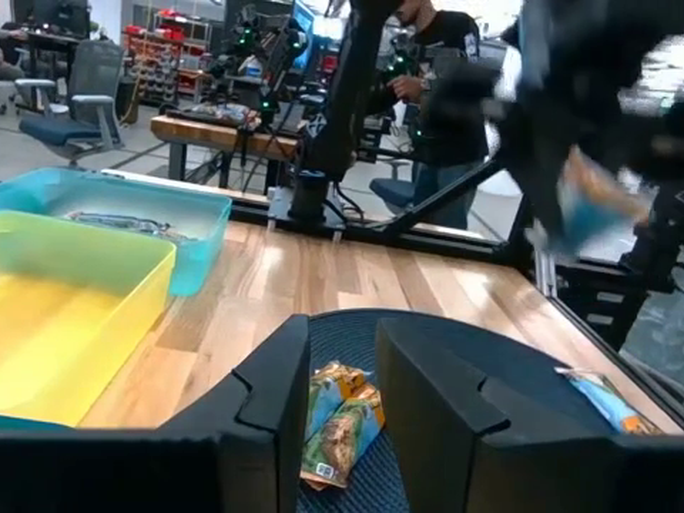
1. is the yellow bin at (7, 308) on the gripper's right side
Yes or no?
No.
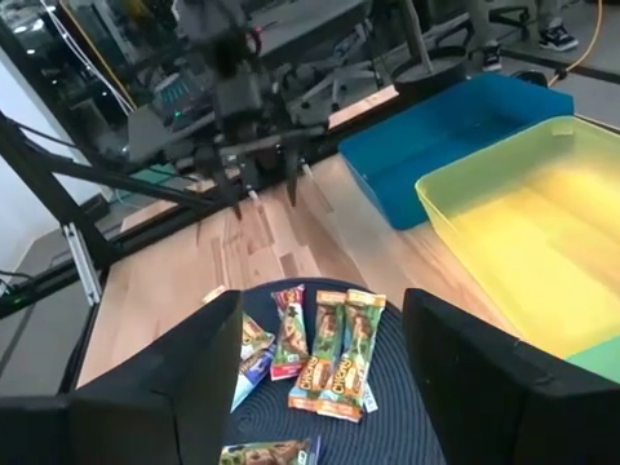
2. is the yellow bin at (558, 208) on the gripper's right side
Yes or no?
Yes.
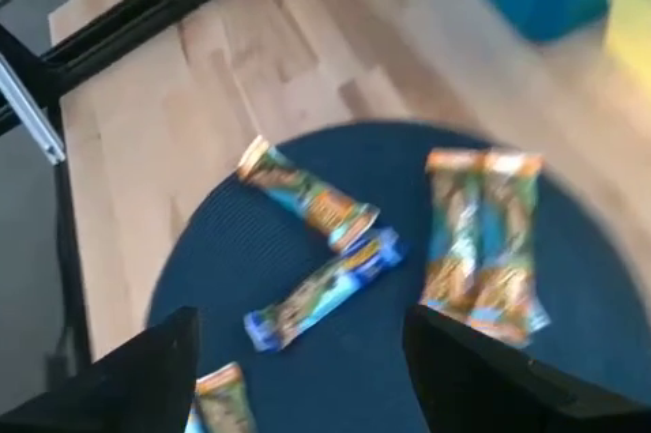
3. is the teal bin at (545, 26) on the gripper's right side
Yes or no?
Yes.
